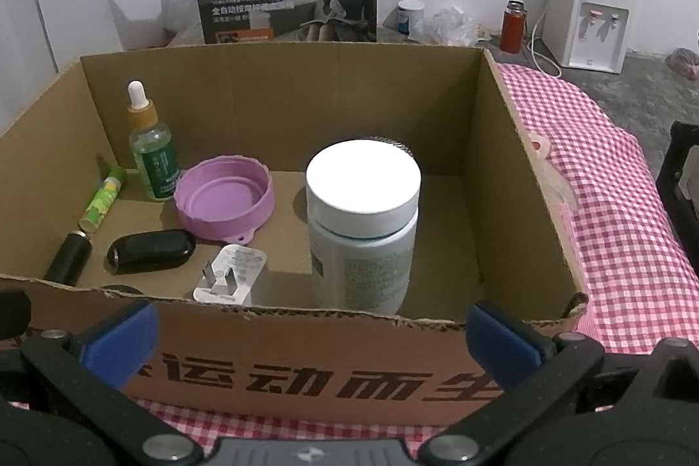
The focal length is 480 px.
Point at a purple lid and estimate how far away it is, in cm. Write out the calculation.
Pixel: (225, 198)
Opposite edges: (172, 199), (275, 199)
Apparent span = 275 - 172 = 103 px
Actual span ~ 7.7 cm
Distance from the camera = focal length * actual span / apparent span = 480 * 7.7 / 103 = 35.9 cm
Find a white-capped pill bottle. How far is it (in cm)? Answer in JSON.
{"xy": [363, 224], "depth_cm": 20.7}
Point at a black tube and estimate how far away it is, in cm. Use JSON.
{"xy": [69, 258], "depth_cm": 31.7}
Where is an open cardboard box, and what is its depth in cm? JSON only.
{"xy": [305, 380], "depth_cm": 19.1}
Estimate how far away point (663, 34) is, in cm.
142.5
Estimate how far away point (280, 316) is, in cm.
15.8
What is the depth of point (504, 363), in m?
0.096
